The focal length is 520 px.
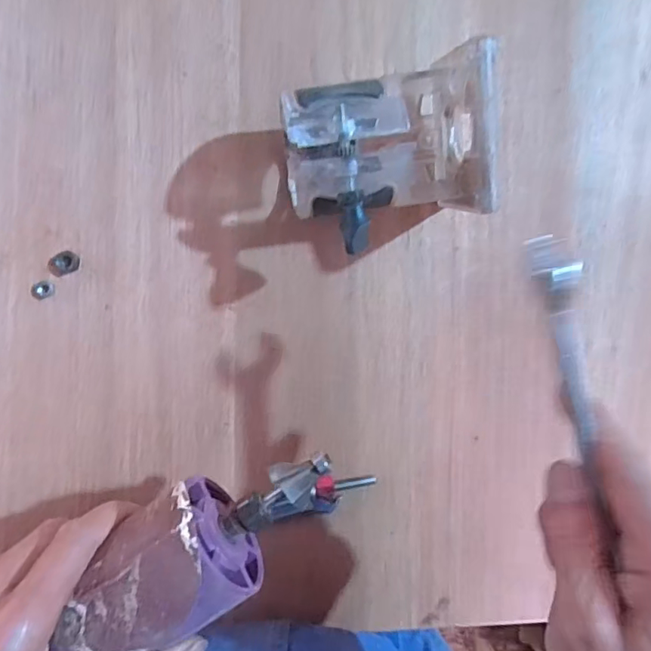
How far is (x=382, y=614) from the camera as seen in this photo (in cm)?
37.1

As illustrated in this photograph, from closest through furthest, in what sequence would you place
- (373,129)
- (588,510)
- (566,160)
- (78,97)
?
(588,510) < (373,129) < (78,97) < (566,160)

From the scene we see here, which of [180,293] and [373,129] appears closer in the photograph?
[373,129]

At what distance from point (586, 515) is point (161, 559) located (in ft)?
0.594

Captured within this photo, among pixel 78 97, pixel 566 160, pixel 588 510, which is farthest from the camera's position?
pixel 566 160

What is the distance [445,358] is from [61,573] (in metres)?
0.254

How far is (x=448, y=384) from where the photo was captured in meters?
0.363

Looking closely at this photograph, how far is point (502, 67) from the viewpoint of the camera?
35.1 cm

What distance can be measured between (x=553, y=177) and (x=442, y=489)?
0.231 meters

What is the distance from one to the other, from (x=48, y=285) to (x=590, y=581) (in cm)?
32.6

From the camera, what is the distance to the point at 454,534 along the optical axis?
1.226 feet

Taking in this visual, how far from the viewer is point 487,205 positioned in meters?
0.277

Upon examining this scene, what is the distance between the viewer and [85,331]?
0.331 m

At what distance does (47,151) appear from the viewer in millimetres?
319

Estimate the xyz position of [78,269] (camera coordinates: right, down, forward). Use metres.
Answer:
(-0.155, -0.035, 0.326)

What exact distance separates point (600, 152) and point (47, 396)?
403mm

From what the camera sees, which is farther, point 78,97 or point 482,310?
point 482,310

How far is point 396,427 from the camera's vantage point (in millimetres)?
363

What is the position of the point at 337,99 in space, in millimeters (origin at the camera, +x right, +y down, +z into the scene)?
(7, -119, 274)

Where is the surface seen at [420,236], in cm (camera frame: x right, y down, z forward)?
(6.4, -6.0, 35.3)

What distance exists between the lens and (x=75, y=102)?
320mm

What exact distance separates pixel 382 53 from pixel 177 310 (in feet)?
0.698

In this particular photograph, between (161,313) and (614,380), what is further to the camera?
(614,380)
